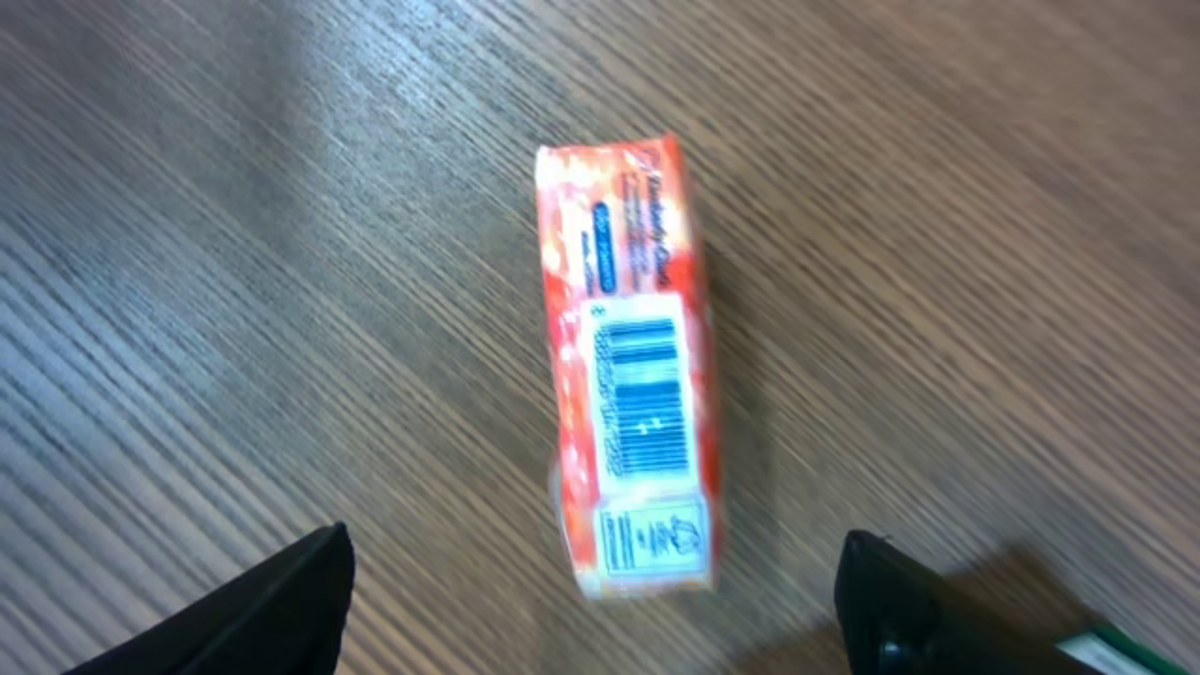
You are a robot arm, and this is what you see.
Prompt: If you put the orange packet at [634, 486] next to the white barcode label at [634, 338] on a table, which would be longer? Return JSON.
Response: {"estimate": "orange packet"}

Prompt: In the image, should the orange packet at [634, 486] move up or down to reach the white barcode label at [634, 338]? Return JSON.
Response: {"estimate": "up"}

